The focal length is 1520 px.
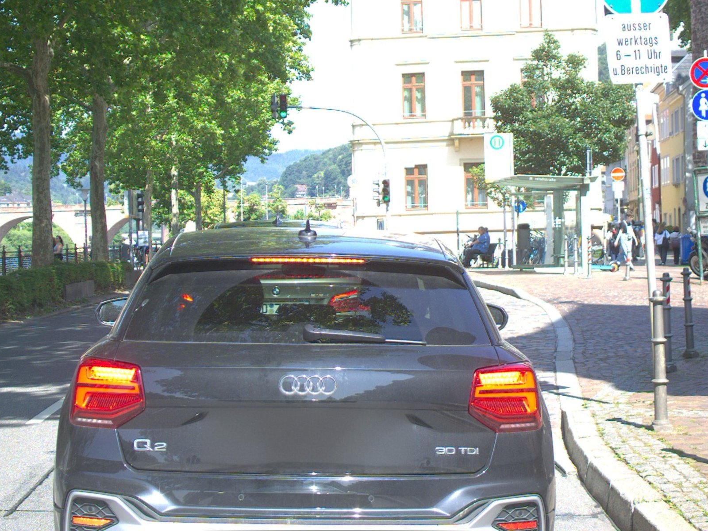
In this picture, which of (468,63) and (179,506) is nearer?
(179,506)

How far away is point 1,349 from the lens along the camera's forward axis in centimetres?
2085

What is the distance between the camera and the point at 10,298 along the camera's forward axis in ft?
96.0

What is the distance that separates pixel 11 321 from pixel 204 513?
2364cm

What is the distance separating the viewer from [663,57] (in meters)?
11.0

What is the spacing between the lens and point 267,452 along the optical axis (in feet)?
16.7

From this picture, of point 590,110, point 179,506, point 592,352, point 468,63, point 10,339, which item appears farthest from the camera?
point 468,63

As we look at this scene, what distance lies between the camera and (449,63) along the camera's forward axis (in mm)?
68715

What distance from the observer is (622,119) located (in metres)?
43.4

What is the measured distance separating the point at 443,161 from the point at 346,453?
64054 millimetres

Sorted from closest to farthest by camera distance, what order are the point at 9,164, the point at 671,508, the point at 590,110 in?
the point at 671,508 → the point at 590,110 → the point at 9,164

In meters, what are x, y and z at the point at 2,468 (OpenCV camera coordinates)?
(-2.21, 1.27, 9.51)

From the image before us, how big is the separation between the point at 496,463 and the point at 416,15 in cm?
6509

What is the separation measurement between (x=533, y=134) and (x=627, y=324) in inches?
955

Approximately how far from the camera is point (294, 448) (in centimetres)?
493

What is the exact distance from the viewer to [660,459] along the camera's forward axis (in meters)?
8.83

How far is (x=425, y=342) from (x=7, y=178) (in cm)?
4522

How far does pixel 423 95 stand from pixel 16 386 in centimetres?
5497

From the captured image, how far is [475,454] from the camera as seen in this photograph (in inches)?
194

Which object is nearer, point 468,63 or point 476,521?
point 476,521

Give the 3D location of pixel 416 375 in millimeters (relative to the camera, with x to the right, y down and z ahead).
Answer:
(206, 362, 5028)

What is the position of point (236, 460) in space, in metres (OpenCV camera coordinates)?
(-0.38, 0.63, 4.92)

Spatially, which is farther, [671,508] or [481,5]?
[481,5]
